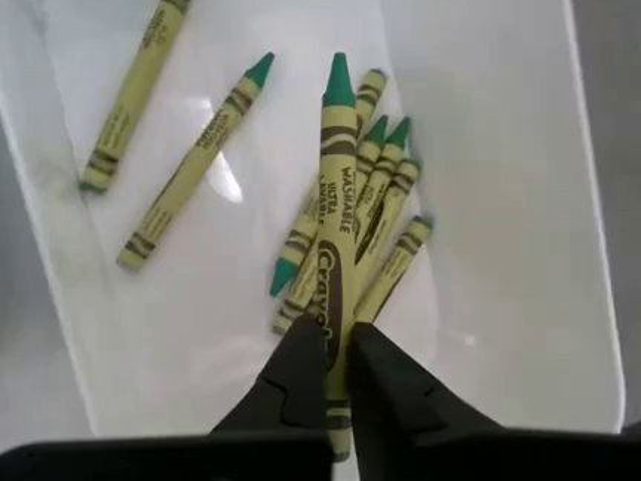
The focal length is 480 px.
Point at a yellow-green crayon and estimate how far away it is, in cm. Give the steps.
Position in the image: (181, 187)
Opposite edges: (127, 266), (270, 53)
Size in the image = √((270 − 127)² + (266 − 53)²) = 257 px
Real size ≈ 9.2 cm
Depth = focal length × real size / size in the image = 480 × 9.2 / 257 = 17.2 cm
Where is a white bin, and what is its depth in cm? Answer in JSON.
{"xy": [500, 318], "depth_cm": 17.0}
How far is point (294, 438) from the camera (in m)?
0.038
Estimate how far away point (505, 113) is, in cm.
14.8
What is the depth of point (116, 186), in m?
0.169
